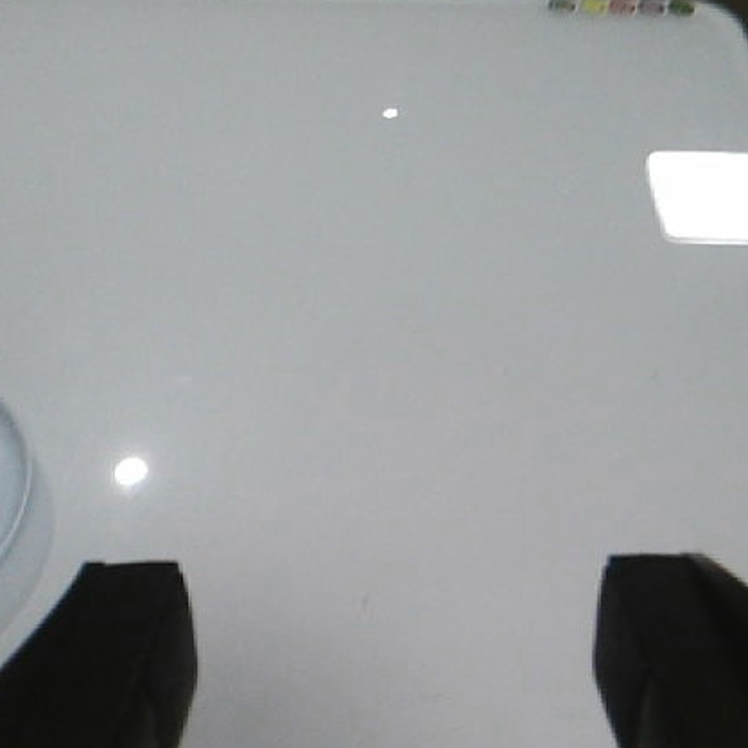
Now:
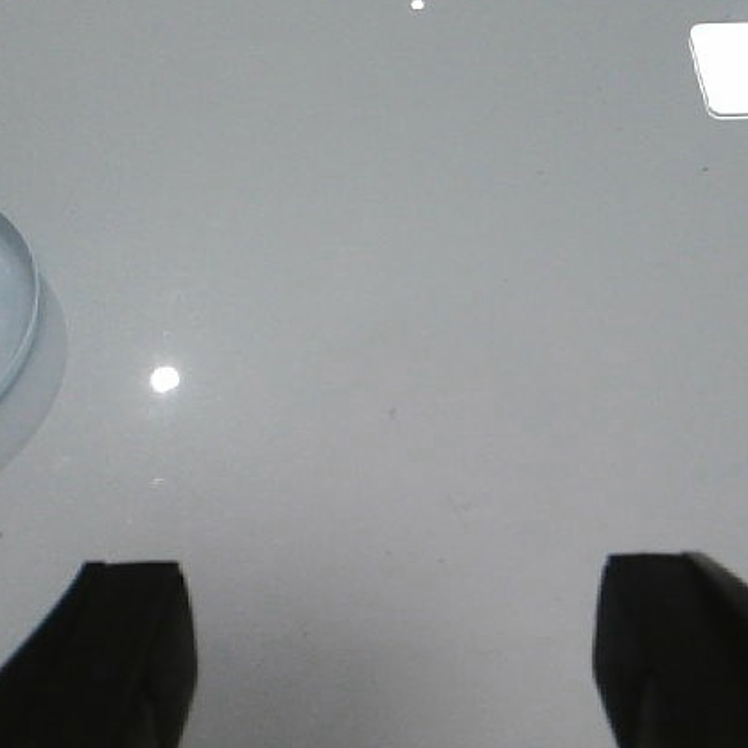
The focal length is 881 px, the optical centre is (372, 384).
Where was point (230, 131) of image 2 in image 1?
[212, 309]
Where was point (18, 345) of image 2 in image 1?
[8, 522]
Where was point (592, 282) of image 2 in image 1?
[546, 459]
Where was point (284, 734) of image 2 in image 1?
out of view
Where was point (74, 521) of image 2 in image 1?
hidden
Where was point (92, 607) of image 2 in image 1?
on the gripper
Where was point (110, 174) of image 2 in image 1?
[99, 350]
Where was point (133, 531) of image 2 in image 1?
hidden
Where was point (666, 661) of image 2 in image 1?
on the gripper
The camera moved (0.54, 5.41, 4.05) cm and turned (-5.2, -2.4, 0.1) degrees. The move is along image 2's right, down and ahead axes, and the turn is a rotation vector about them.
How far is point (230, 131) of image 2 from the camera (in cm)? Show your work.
Match in image 1: (212, 309)
Lens distortion: small
Corrected for the turn = (212, 309) rotated by (5.2, 2.4, -0.1) degrees = (248, 229)
Disparity in y = 229 - 131 = 98 px
Pixels from centre = 229 - 384 = -155 px
Depth = (focal length · move down - pixels from centre · move ahead) / disparity = (881 · 5.41 - (-155) · 4.05) / 98 = (4766.21 - (-627.75)) / 98 = 5393.96 / 98 = 55.0 cm
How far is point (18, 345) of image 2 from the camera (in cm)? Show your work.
Match in image 1: (8, 522)
Lens distortion: small
Corrected for the turn = (8, 522) rotated by (5.2, 2.4, -0.1) degrees = (54, 440)
Disparity in y = 440 - 345 = 95 px
Pixels from centre = 440 - 384 = 56 px
Depth = (focal length · move down - pixels from centre · move ahead) / disparity = (881 · 5.41 - 56 · 4.05) / 95 = (4766.21 - 226.8) / 95 = 4539.41 / 95 = 47.8 cm
